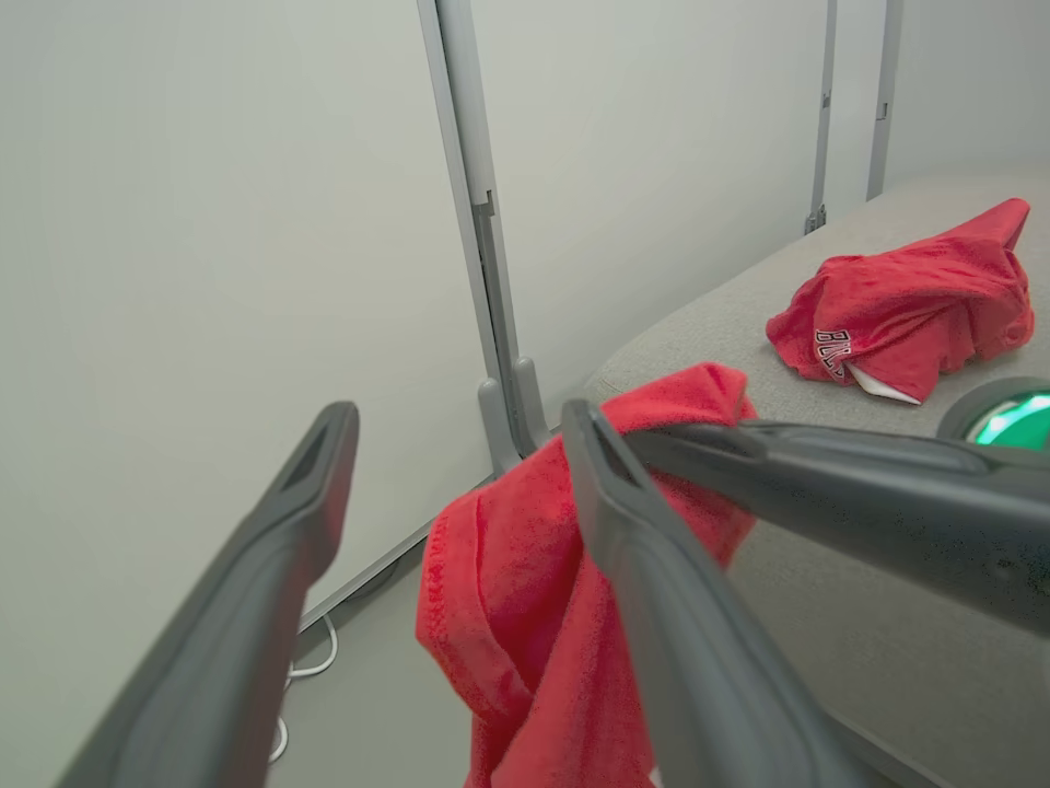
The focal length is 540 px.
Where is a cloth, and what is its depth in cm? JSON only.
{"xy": [905, 310], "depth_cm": 38.6}
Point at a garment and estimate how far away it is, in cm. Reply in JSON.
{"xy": [521, 636], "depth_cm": 12.0}
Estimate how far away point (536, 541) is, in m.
0.122
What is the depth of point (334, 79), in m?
0.558
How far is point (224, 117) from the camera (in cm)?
50.1
